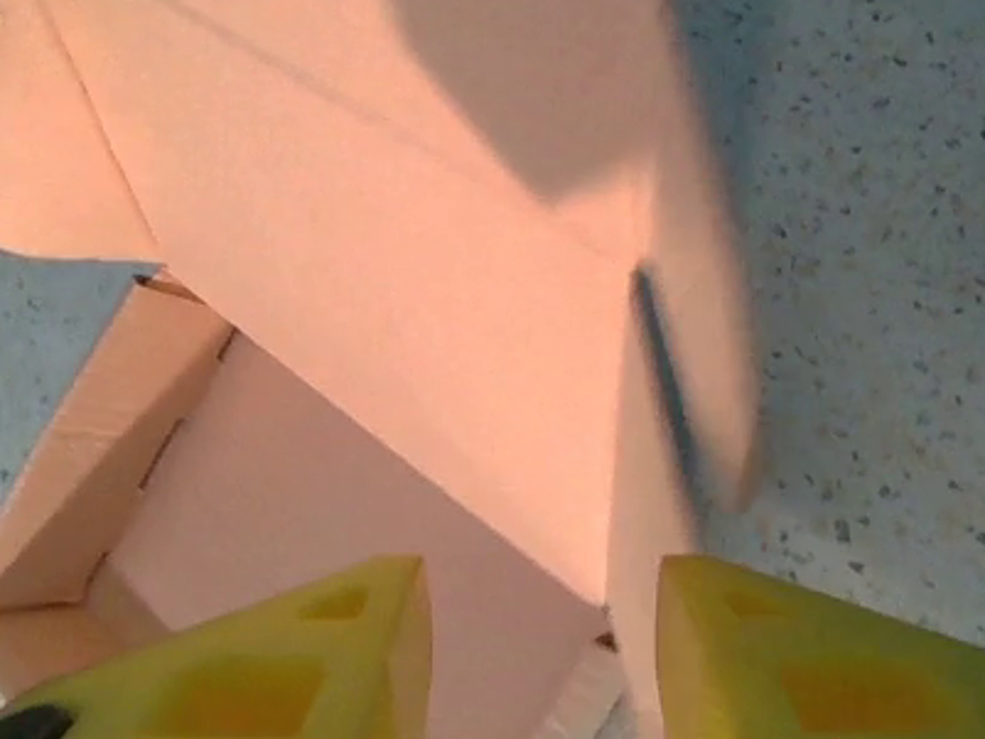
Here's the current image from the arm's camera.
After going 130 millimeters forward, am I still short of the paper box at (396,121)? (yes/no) No.
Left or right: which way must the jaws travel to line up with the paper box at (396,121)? Easy: left.
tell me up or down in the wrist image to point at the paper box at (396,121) The answer is up.
